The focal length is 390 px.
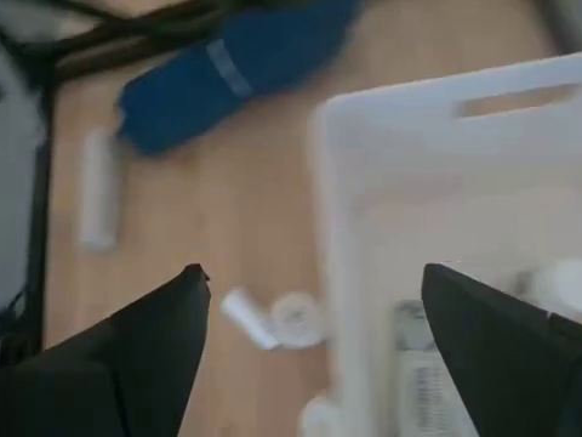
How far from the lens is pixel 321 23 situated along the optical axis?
0.49 metres

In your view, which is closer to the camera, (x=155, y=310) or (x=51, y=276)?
(x=155, y=310)

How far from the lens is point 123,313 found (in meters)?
0.07

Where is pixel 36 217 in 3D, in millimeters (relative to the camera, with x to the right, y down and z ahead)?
(-378, -1, 569)

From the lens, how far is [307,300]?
0.36 meters

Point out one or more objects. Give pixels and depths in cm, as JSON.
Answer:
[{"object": "bin", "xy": [481, 158], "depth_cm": 39.8}]

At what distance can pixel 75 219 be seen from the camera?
0.56 metres

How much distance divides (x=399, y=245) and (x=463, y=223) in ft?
0.25

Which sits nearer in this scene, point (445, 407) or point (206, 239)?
point (445, 407)

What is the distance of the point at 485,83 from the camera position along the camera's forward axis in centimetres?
29.5

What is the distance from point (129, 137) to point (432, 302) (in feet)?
1.69

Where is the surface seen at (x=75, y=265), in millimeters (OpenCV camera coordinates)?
(-299, 65, 533)

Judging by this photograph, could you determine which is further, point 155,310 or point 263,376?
point 263,376

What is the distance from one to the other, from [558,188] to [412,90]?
257 millimetres

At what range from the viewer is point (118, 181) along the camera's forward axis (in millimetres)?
535

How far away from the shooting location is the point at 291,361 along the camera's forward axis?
1.449ft

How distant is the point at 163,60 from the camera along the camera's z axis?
24.30 inches

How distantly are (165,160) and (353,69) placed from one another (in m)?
0.30
